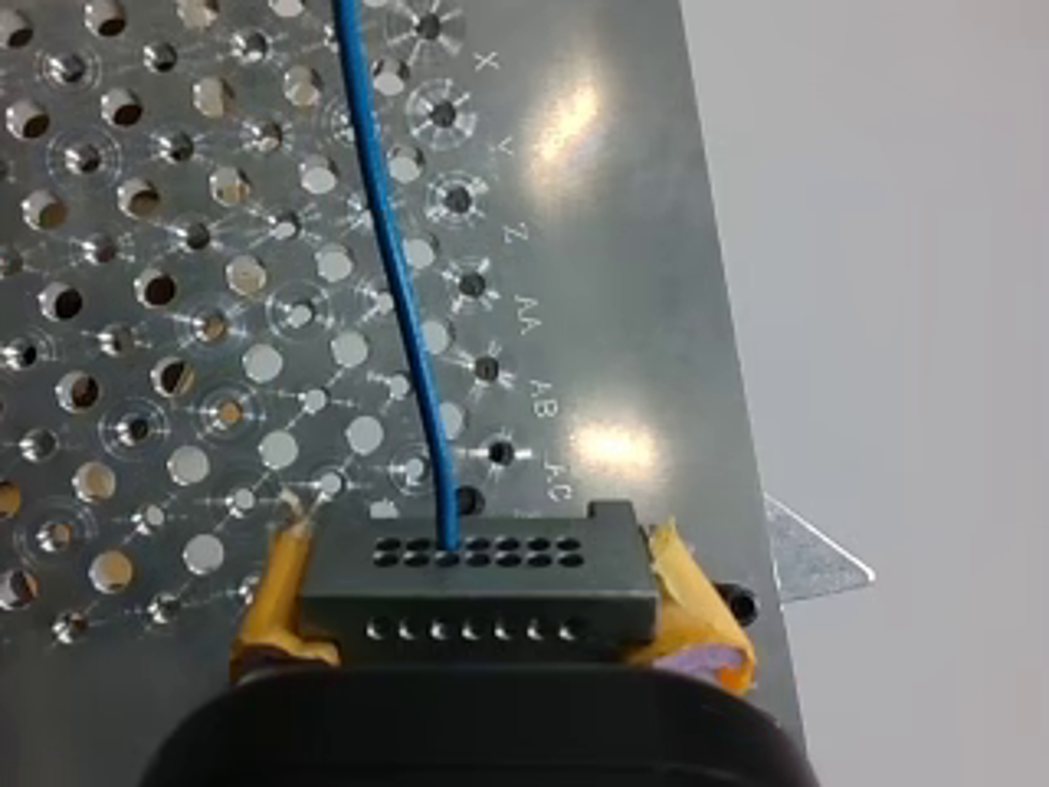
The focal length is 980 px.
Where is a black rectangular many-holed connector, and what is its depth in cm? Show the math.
Position in the image: (542, 595)
Edges: (301, 599), (651, 578)
Size in the image = sqrt((651 - 301)^2 + (599 - 578)^2) = 351 px
Real size ≈ 4.1 cm
Depth = focal length * real size / size in the image = 980 * 4.1 / 351 = 11.4 cm
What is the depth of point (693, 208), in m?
0.237
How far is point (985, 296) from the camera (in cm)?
26.8
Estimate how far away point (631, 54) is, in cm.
23.5
